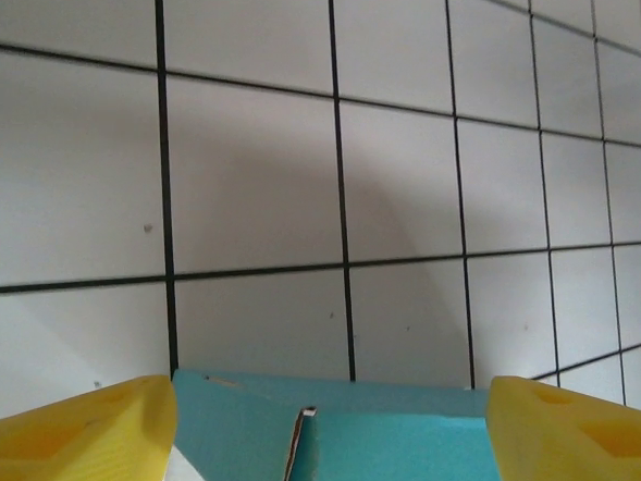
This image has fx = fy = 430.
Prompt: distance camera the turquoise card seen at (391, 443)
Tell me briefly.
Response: About 4.7 inches from the camera.

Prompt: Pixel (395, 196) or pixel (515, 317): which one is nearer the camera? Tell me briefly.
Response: Closer: pixel (395, 196)

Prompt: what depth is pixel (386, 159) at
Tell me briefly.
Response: 10.8 inches or so.

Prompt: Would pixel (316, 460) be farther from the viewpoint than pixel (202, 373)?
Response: nope

